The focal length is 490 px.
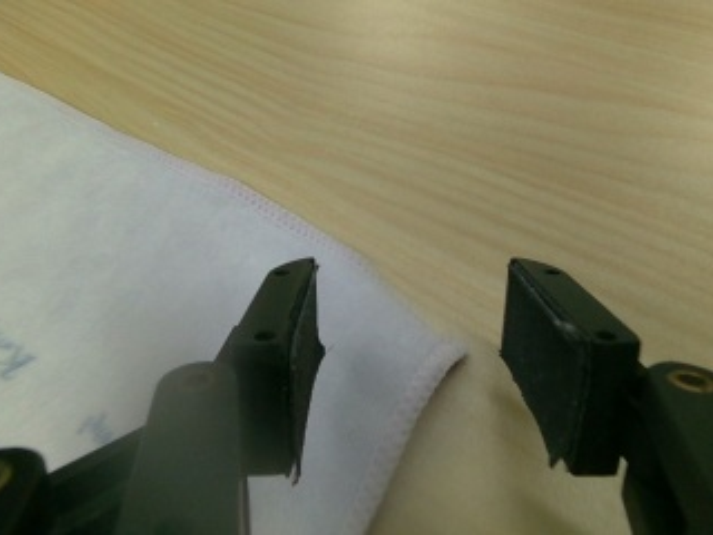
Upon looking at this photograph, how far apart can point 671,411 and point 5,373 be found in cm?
17.1

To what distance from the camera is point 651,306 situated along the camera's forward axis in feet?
0.412

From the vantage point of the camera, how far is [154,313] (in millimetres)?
150

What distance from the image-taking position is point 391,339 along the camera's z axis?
13.3cm

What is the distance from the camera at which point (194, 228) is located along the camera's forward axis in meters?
0.163

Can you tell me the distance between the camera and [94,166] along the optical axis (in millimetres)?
187

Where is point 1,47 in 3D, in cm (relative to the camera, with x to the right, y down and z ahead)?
(-17.4, -10.7, 24.0)

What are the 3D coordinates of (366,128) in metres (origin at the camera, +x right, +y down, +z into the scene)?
(0.004, -0.050, 0.173)

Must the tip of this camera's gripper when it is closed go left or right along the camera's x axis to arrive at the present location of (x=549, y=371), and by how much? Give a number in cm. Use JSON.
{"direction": "right", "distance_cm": 2.0}

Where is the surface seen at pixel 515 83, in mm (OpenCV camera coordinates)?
(57, -66, 172)

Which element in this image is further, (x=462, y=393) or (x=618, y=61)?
(x=618, y=61)

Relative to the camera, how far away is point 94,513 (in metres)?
0.059

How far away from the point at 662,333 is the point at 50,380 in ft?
0.562

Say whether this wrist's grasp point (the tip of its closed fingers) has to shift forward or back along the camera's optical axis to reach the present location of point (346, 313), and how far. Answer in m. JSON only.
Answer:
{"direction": "forward", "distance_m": 0.027}

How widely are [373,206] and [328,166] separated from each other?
2.4cm

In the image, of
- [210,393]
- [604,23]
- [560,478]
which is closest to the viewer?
[210,393]

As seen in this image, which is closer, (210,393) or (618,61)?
(210,393)

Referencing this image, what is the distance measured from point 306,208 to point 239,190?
1.03 inches

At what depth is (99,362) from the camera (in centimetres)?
14.5

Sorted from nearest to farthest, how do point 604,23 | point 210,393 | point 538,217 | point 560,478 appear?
1. point 210,393
2. point 560,478
3. point 538,217
4. point 604,23

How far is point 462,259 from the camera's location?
0.465 ft

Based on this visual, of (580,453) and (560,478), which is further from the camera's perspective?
(560,478)

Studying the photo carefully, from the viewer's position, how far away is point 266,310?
0.264 feet

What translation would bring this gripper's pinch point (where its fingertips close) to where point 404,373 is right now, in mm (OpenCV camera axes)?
(1, 22, 16)

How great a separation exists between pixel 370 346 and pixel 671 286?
83mm

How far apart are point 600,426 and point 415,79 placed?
146 millimetres

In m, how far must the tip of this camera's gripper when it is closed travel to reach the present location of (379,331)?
0.026
